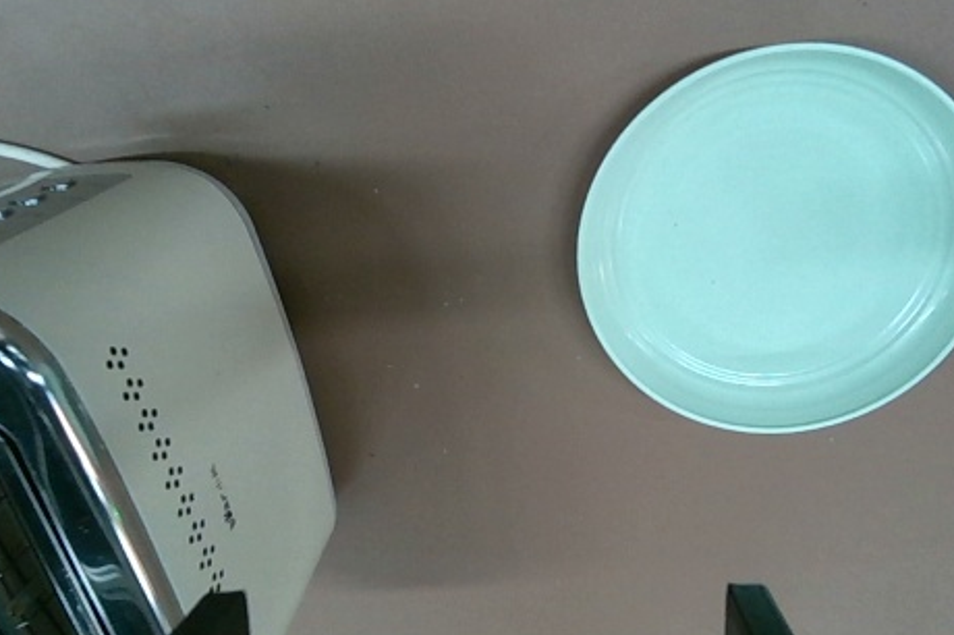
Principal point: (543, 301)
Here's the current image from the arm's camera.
**Question:** In the camera frame (x forward, y right, z up), what are the coordinates of the toaster if the origin is placed at the point where the gripper's fingertips meet? Use mm.
**Answer:** (107, -140, 11)

